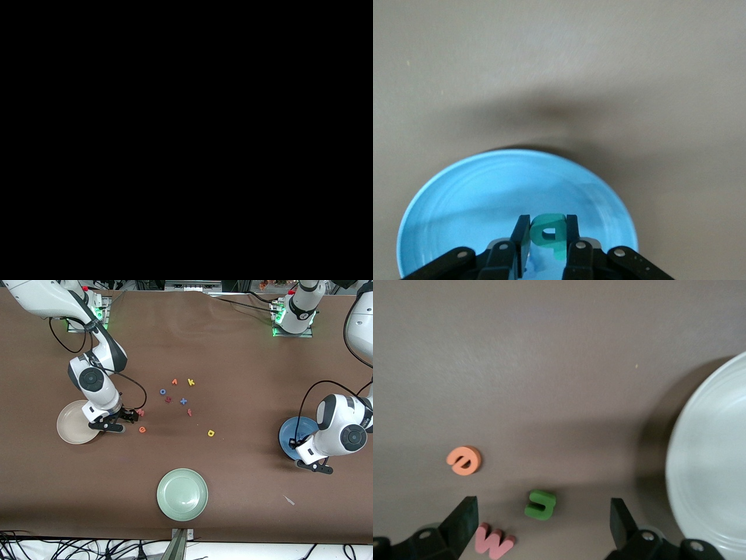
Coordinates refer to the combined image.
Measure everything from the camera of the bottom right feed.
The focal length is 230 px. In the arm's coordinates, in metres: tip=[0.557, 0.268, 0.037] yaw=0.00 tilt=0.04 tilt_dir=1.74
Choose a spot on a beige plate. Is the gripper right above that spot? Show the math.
Beige plate: at (710, 466)
Where the gripper would land: (549, 483)
Gap right in the picture: about 0.142 m
Gap up in the picture: about 0.015 m
Picture right, in the arm's axes = (cos(yaw), sin(yaw)) = (cos(0.00), sin(0.00)) = (1.000, 0.000)
Picture up, in the arm's axes = (-sin(yaw), cos(yaw)) = (0.000, 1.000)
Move = gap right * picture right + gap up * picture up = 0.142 * (1.000, 0.000) + 0.015 * (0.000, 1.000) = (0.142, 0.015) m
Goal = tip + move = (0.557, 0.268) + (0.142, 0.015) = (0.699, 0.283) m
Length of the move = sqrt(0.142^2 + 0.015^2) = 0.143 m
Lined up (within 0.02 m)? 0.143 >= 0.02, so no
